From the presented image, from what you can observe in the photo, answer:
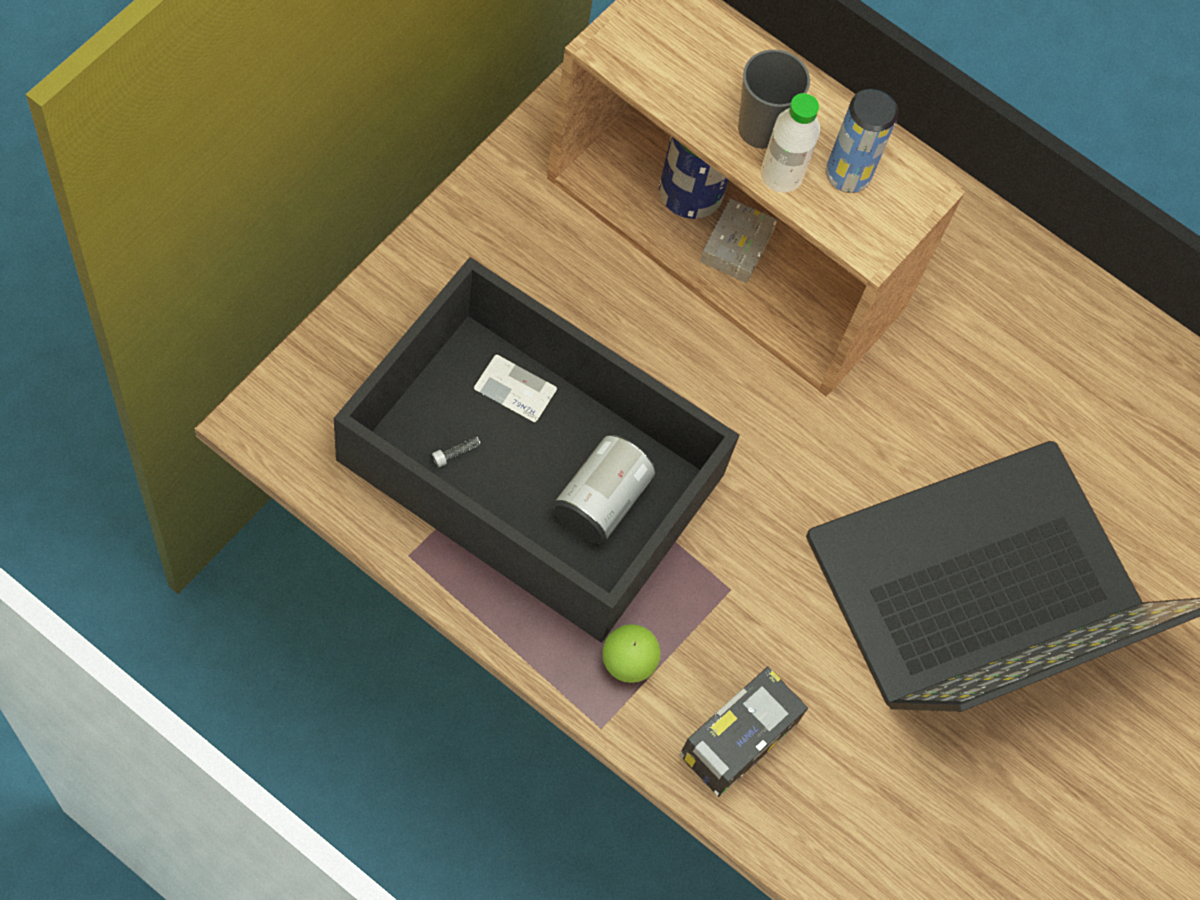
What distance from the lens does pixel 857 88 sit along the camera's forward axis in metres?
2.619

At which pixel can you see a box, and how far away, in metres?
[743, 731], 2.193 metres

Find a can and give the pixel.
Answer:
(861,140)

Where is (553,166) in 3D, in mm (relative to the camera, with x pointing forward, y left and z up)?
(2498, 58, 354)

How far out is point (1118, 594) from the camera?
2.366 metres

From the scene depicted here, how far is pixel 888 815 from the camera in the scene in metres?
2.243

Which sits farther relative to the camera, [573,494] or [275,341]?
[275,341]

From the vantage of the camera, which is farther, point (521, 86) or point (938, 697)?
point (521, 86)

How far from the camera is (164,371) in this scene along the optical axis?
2.475m

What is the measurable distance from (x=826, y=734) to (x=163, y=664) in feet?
3.882

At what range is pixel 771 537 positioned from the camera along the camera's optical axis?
2.365 meters

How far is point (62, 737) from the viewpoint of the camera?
222.6 cm

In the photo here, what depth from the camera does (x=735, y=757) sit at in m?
2.180

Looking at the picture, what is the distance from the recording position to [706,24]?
2307 mm

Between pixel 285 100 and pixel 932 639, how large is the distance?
38.04 inches

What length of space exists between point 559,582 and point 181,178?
0.605 meters

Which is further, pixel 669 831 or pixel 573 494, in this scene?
pixel 669 831

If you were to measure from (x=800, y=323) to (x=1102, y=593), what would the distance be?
0.487m

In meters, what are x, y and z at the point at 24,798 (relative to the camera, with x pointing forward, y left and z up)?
(2.921, 0.841, -0.509)
